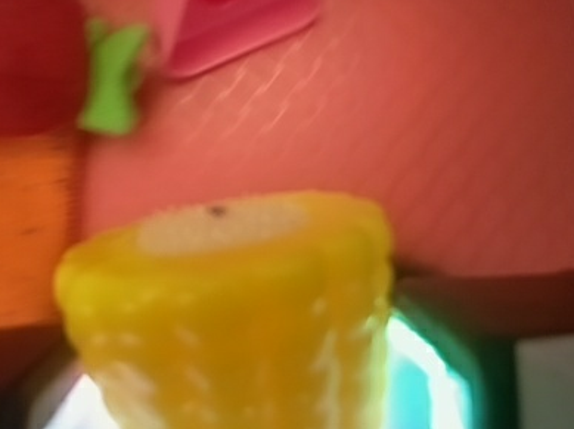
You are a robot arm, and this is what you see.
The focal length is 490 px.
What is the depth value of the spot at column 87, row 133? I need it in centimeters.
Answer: It's 14.2 centimeters away.
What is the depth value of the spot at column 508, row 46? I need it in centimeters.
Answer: It's 14.5 centimeters away.
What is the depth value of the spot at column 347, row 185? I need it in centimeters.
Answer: It's 14.7 centimeters away.
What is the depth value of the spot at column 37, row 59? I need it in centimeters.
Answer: It's 10.1 centimeters away.
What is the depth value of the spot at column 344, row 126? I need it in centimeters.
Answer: It's 14.6 centimeters away.
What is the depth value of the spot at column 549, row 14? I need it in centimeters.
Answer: It's 14.4 centimeters away.
